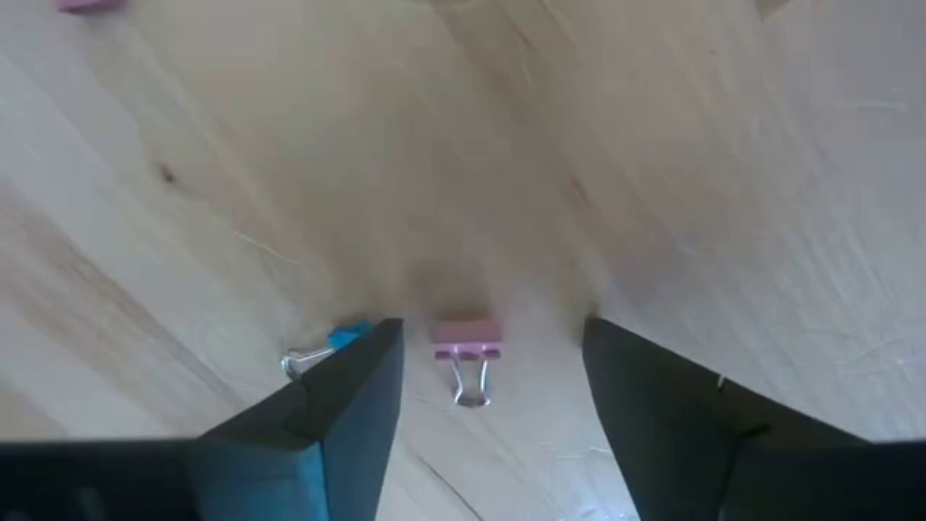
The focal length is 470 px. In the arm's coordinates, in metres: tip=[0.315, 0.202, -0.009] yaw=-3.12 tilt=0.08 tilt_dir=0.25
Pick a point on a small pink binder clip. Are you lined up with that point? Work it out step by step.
Small pink binder clip: at (463, 352)
Going straight down, the gripper lands at: (508, 340)
Gap right in the picture: about -0.011 m
Gap up in the picture: about 0.001 m
Picture right, in the arm's axes = (cos(yaw), sin(yaw)) = (cos(-3.12), sin(-3.12)) = (-1.000, -0.022)
Picture up, in the arm's axes = (-sin(yaw), cos(yaw)) = (0.022, -1.000)
Move = gap right * picture right + gap up * picture up = -0.011 * (-1.000, -0.022) + 0.001 * (0.022, -1.000) = (0.011, -0.001) m
Target = tip + move = (0.315, 0.202) + (0.011, -0.001) = (0.326, 0.201) m
Distance to move = sqrt(0.011^2 + (-0.001)^2) = 0.011 m
Lined up (within 0.02 m)? 0.011 < 0.02, so yes
